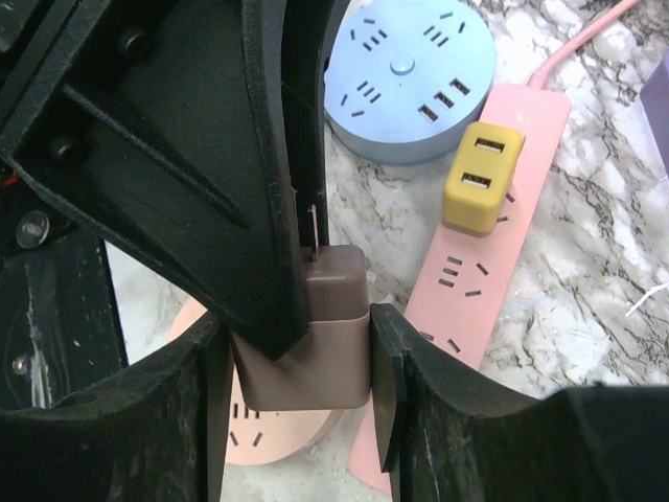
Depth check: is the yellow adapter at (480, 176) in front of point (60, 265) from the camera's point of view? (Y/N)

Y

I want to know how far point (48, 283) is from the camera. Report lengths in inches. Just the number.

12.9

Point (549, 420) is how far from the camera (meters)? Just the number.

0.041

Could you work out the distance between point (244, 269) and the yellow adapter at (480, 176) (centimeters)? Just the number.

12.9

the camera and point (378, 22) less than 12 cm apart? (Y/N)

N

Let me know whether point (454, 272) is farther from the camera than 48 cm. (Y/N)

N

